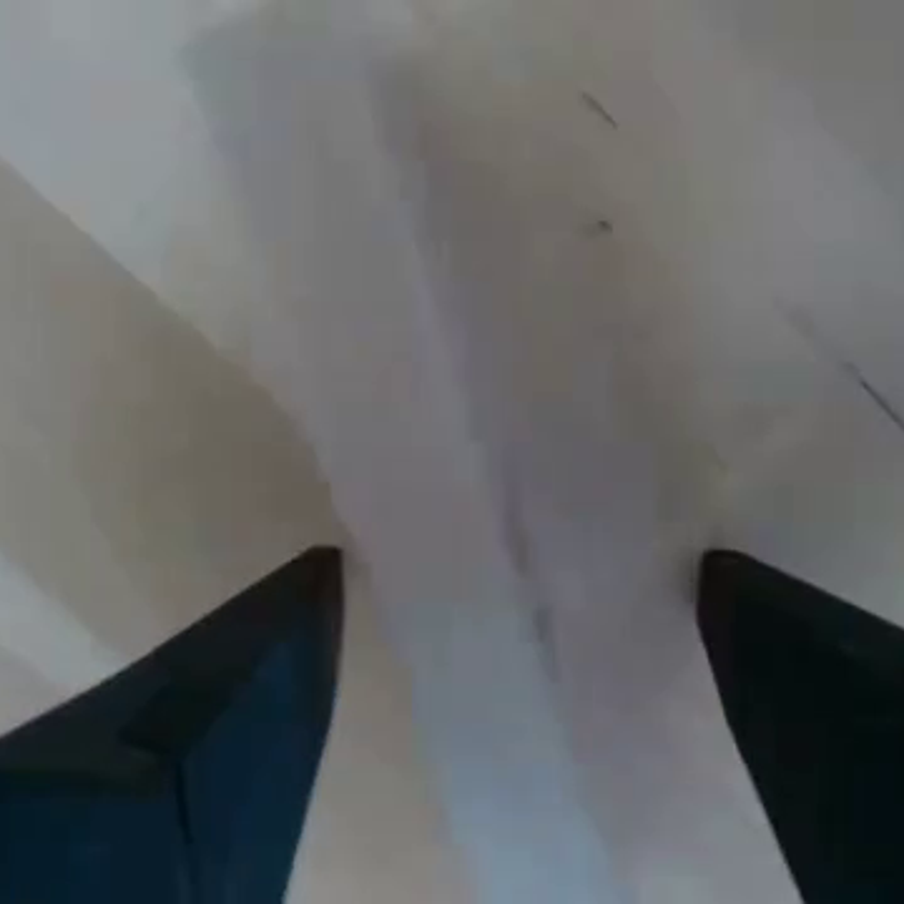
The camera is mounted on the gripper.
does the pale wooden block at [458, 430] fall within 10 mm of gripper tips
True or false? false
